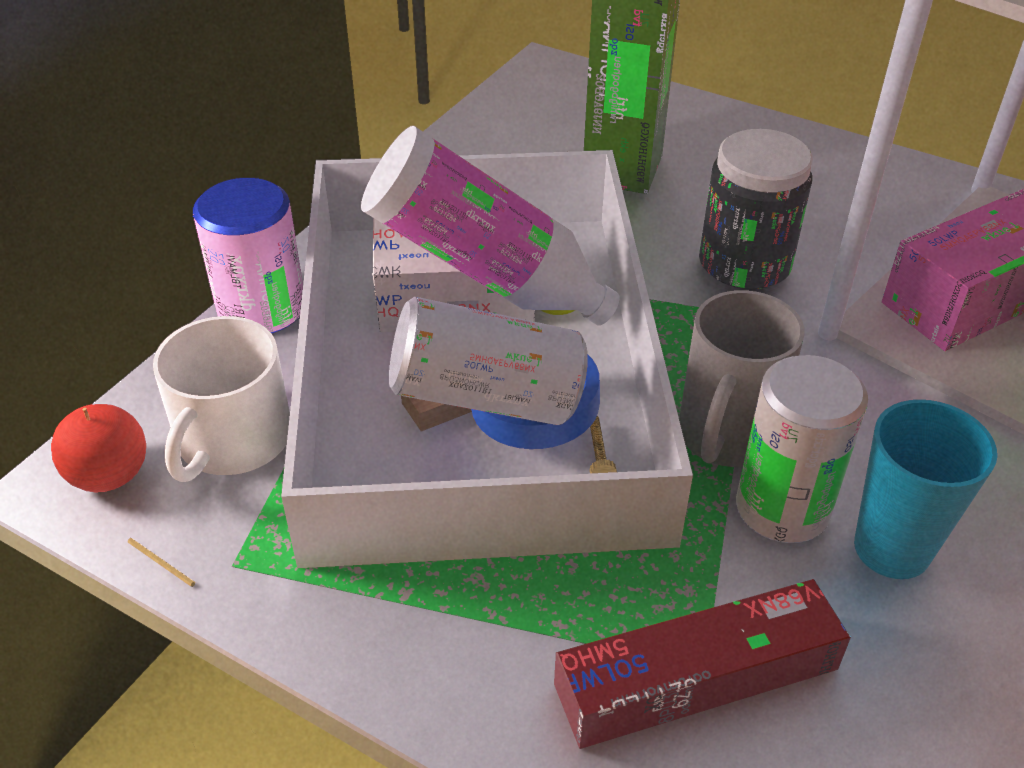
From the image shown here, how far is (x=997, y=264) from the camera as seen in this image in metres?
0.86

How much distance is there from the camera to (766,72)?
9.120 ft

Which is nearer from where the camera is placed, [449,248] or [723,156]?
[449,248]

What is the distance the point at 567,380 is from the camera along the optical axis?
72.1 cm

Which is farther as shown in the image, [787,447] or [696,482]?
[696,482]

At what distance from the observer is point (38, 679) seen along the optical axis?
135.7 centimetres

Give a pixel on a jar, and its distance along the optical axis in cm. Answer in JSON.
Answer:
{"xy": [755, 208], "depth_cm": 89.0}

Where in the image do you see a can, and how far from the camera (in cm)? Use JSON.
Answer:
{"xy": [487, 362], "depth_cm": 70.7}

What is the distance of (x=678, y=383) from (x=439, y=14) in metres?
2.38

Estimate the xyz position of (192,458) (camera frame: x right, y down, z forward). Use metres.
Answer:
(-0.231, 0.054, 0.797)

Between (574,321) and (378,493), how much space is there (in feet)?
0.95

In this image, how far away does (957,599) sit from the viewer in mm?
725

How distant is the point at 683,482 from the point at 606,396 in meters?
0.16

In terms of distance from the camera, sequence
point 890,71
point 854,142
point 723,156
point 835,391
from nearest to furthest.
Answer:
1. point 835,391
2. point 890,71
3. point 723,156
4. point 854,142

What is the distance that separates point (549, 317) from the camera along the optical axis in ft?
3.02

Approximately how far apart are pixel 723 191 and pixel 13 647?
3.203 feet

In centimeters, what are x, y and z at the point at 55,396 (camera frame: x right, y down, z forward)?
(-50.1, 1.4, 120.8)

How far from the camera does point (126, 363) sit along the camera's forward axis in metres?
1.29

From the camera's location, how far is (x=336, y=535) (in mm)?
719
